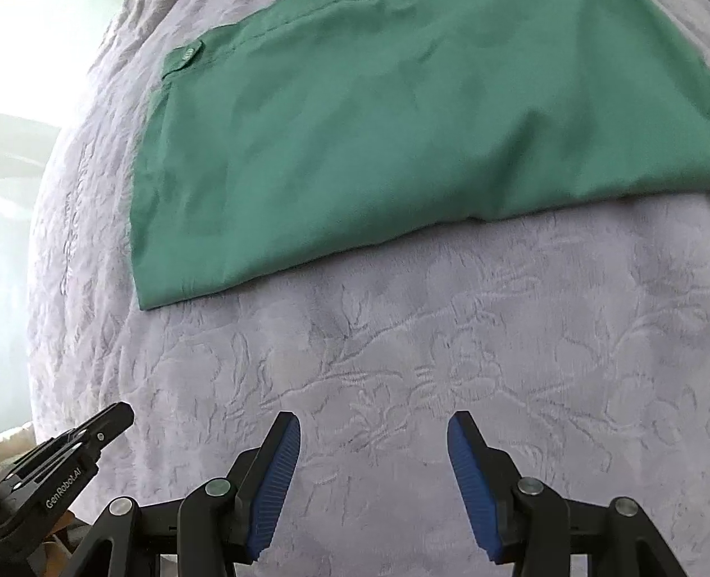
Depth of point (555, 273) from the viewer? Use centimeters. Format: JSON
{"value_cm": 17.5}
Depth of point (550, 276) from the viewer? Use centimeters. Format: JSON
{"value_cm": 17.5}
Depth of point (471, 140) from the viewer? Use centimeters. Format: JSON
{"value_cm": 17.1}
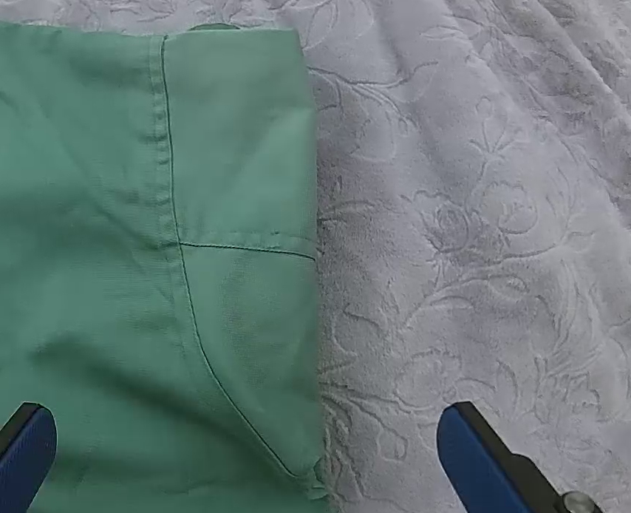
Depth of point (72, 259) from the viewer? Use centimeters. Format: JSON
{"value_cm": 18.5}
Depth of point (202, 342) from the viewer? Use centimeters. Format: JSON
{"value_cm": 18.2}
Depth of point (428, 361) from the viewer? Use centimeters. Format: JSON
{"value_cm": 20.6}
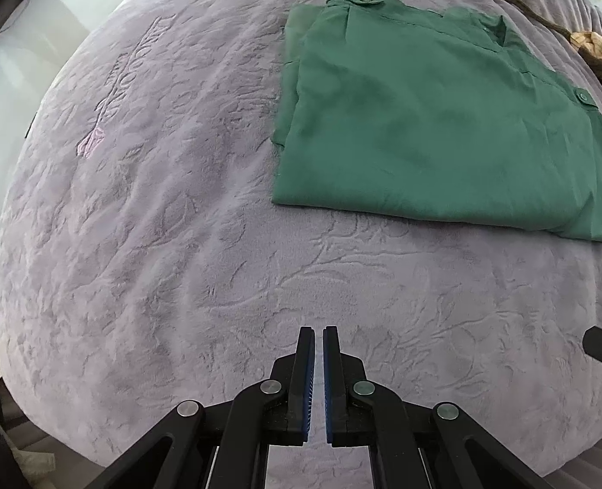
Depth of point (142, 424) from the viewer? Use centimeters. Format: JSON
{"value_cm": 19.8}
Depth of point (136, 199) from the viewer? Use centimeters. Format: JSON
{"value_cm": 26.2}
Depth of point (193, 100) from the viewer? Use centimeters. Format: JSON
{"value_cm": 27.5}
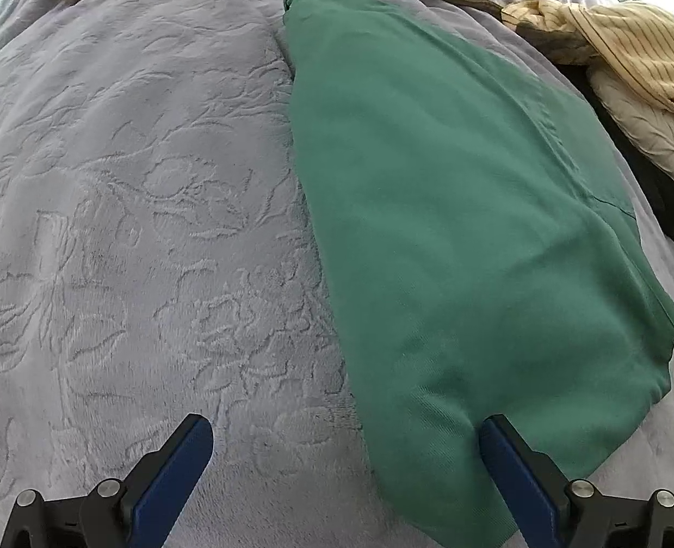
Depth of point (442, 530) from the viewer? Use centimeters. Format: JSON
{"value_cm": 10.4}
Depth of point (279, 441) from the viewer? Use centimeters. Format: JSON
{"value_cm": 14.3}
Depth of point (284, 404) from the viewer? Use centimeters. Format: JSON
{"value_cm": 15.3}
